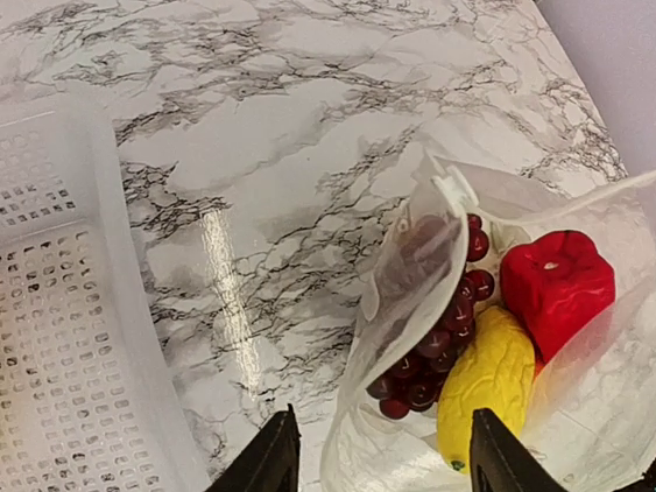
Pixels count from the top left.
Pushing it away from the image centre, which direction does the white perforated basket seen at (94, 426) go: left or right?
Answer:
left
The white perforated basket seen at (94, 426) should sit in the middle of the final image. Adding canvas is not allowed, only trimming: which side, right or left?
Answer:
right
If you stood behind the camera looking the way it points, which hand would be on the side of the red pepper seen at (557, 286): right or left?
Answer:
right
